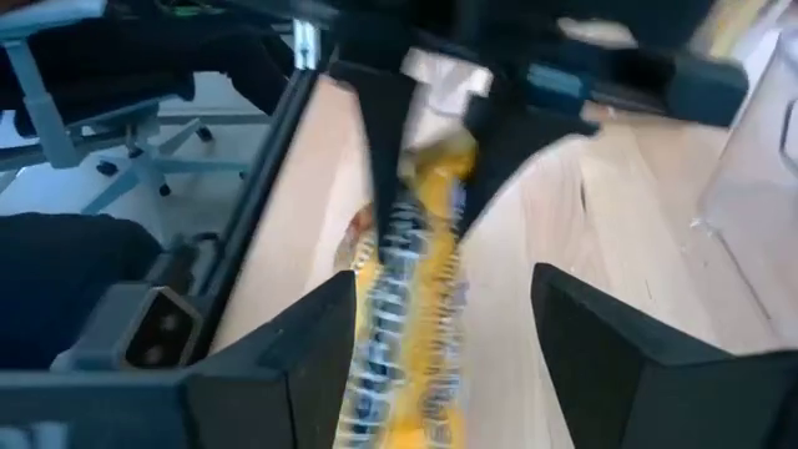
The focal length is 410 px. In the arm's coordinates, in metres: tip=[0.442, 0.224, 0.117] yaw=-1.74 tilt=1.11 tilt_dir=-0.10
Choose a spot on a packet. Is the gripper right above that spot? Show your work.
Packet: pixel (418, 287)
Going straight down, the gripper lands at: (442, 341)
Offset right in the image ≈ -0.006 m
Offset up in the image ≈ 0.014 m
Image right, in the arm's axes = (cos(yaw), sin(yaw)) = (cos(-1.74), sin(-1.74)) = (-0.168, -0.986)
Image up, in the arm's axes = (-sin(yaw), cos(yaw)) = (0.986, -0.168)
Move = offset right × image right + offset up × image up = -0.006 × (-0.168, -0.986) + 0.014 × (0.986, -0.168) = (0.015, 0.004) m
Target = tip + move = (0.442, 0.224) + (0.015, 0.004) = (0.457, 0.228) m
Distance to move = √(0.015² + 0.004²) = 0.016 m
Lined up (within 0.02 m)? 0.016 < 0.02, so yes
